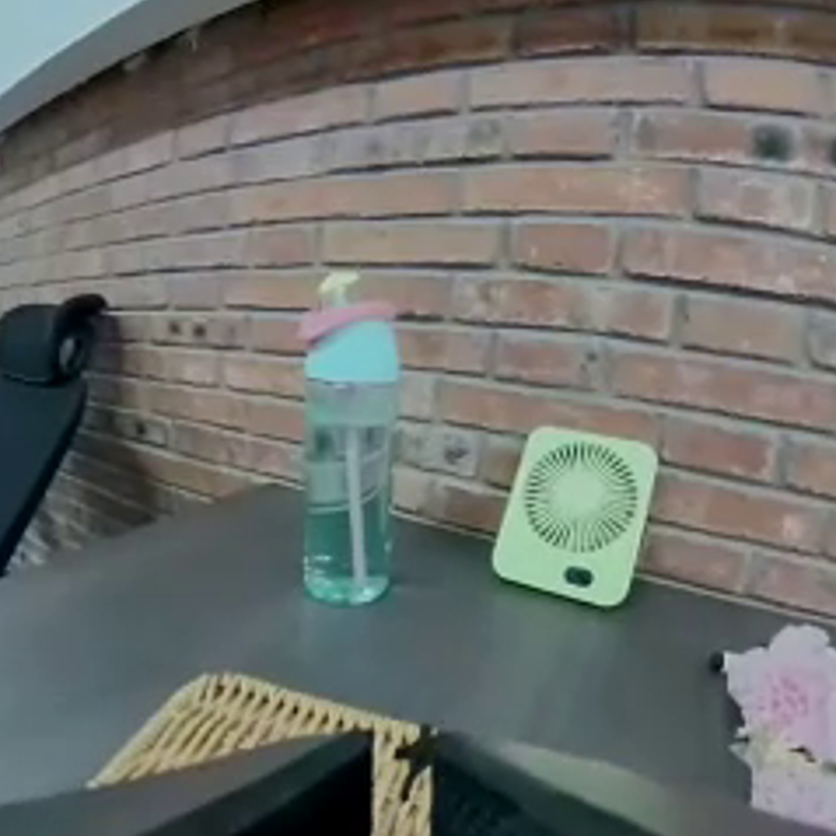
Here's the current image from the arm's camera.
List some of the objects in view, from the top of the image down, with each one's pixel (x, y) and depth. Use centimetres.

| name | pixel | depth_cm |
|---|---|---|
| clear water bottle | [351, 362] | 39.2 |
| green portable fan | [575, 519] | 49.9 |

